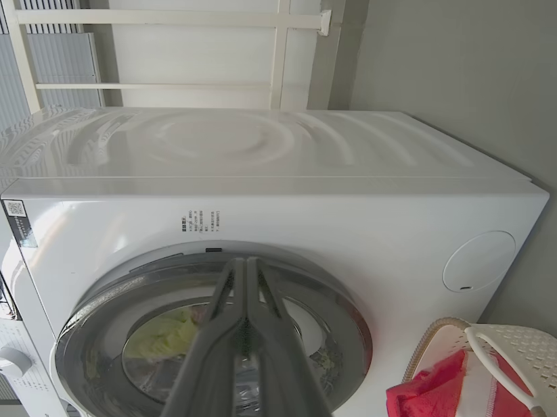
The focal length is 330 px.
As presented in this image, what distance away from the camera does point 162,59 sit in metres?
1.004

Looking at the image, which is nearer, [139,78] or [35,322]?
[35,322]

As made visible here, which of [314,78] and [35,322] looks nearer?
[35,322]

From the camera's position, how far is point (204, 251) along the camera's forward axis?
37.8 centimetres

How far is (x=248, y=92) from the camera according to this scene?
3.649ft

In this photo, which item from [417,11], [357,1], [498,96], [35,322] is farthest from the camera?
[357,1]

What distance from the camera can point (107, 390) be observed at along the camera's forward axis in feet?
1.554

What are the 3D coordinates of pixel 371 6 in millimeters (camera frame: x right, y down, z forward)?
(255, -557, 949)

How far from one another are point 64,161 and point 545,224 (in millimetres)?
623

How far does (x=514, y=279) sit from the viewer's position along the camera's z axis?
0.509 meters

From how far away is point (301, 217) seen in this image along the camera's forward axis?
0.392m

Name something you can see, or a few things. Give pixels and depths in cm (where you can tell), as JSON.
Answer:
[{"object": "door", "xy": [168, 346]}, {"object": "clothes", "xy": [453, 411], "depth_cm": 42.4}]

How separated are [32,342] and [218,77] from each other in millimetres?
910

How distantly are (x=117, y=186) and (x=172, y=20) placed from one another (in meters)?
0.778

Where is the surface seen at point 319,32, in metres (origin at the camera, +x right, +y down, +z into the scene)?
(0.122, -0.539, 1.041)

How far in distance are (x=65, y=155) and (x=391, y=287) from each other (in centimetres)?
46.6

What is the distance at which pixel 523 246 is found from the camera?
1.627ft

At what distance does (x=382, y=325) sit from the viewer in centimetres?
50.4
